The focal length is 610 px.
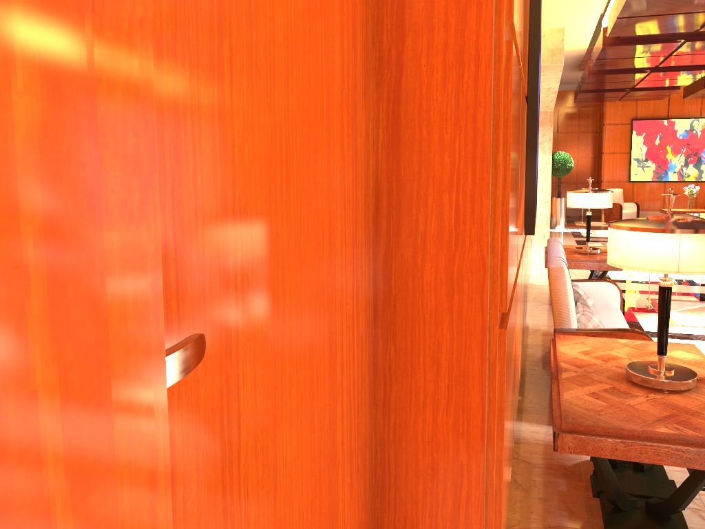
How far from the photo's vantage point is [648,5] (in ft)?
22.0

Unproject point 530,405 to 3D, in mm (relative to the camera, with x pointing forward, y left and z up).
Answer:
(3891, -1135, -1054)

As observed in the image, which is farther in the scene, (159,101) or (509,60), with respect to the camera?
(509,60)

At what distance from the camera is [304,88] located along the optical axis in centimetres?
121

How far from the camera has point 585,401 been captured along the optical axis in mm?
2349

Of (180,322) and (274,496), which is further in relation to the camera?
(274,496)

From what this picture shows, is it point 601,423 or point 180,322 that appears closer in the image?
point 180,322

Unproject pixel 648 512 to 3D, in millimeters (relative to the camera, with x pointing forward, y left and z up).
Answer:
(2495, -1212, -1112)

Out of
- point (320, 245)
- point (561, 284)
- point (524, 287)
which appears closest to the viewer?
point (320, 245)

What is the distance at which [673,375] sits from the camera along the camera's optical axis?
2.48m

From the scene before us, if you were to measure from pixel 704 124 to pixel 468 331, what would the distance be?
1760cm

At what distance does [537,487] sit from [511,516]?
30 centimetres

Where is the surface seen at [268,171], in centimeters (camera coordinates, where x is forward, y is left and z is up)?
(106, 15, 12)

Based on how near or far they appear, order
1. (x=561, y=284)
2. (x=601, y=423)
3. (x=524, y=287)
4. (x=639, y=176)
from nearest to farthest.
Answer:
1. (x=601, y=423)
2. (x=561, y=284)
3. (x=524, y=287)
4. (x=639, y=176)

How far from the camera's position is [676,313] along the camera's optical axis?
636 centimetres

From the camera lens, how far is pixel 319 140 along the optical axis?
1.30 m

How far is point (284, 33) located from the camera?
1110 mm

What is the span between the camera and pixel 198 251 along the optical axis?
33.4 inches

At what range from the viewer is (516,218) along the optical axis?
2191 mm

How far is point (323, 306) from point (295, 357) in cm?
18

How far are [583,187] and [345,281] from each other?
64.2 feet

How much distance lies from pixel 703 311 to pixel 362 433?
598cm

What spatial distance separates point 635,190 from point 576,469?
622 inches
